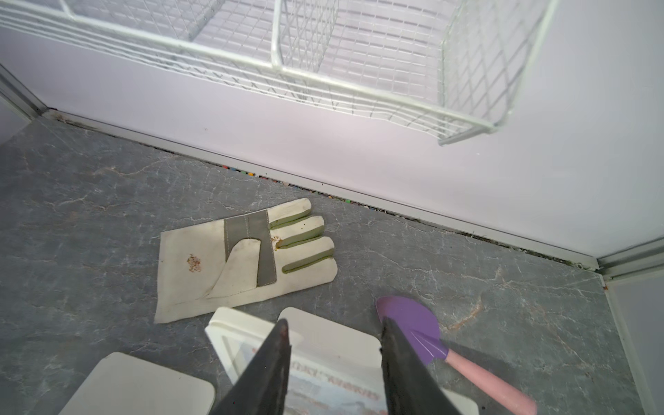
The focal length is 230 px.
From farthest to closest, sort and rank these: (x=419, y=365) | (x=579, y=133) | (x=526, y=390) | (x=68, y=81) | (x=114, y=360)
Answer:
(x=68, y=81), (x=526, y=390), (x=114, y=360), (x=579, y=133), (x=419, y=365)

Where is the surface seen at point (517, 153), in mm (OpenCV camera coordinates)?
(237, -58, 300)

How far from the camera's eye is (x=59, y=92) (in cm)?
42.6

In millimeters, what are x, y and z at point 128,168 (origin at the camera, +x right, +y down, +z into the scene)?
(-375, -57, 424)

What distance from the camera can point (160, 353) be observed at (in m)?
0.296

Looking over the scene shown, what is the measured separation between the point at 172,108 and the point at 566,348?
2.310 feet

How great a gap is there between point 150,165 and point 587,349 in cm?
77.4

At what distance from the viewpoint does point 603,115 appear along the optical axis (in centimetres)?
24.3

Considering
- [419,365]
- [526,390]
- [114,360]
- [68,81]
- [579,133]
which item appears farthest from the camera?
[68,81]

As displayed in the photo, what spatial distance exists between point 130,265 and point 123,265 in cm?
1.1

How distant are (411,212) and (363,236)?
0.337 feet

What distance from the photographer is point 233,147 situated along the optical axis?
0.418m

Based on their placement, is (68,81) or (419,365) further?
(68,81)

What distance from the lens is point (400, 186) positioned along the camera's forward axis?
39.2 cm

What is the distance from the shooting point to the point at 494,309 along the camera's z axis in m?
0.362

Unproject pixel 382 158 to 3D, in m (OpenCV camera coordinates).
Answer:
(0.075, -0.062, 0.358)

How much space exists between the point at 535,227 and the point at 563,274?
3.92 inches

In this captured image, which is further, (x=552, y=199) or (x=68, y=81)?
(x=68, y=81)

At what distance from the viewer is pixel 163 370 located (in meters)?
0.287

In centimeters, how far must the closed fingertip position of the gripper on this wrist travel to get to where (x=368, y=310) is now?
27.2

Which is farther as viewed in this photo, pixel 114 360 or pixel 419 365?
pixel 114 360

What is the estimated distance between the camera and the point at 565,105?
24.5cm

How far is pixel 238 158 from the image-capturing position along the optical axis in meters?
0.438

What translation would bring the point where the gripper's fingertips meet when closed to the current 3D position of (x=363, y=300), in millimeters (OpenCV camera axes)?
(44, 87, 254)

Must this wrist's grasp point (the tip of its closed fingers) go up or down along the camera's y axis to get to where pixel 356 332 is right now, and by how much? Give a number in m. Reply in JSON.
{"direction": "down", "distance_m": 0.120}

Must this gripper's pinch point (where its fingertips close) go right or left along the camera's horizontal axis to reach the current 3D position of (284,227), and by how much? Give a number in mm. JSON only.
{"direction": "left", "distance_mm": 83}

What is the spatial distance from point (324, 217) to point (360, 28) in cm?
26.2
